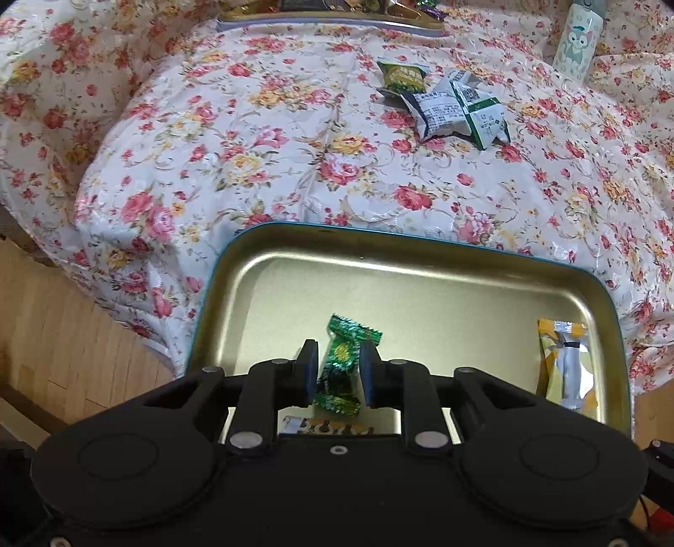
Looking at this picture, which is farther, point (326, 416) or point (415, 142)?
point (415, 142)

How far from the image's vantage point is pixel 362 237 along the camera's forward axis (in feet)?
0.668

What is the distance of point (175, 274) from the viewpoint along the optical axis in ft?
0.709

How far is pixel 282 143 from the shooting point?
0.229 meters

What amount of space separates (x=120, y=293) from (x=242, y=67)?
0.261 m

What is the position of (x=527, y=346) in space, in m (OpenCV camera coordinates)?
(0.143, 0.055, 0.205)

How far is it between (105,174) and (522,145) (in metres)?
0.390

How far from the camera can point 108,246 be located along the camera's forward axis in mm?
211

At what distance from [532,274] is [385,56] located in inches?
11.10

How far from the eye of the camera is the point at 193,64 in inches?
10.70

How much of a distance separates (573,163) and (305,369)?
340mm

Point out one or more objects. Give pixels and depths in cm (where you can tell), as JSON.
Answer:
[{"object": "cartoon-printed bottle", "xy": [577, 46]}, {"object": "floral cloth", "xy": [295, 139], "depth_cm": 23.1}]

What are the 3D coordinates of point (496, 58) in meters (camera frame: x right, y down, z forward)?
(0.211, -0.293, 0.312)

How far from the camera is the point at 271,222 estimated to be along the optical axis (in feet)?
0.641

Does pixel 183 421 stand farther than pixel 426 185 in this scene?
No

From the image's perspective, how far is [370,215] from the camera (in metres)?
0.204

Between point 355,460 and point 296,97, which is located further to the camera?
point 296,97

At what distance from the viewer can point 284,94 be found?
0.254 meters
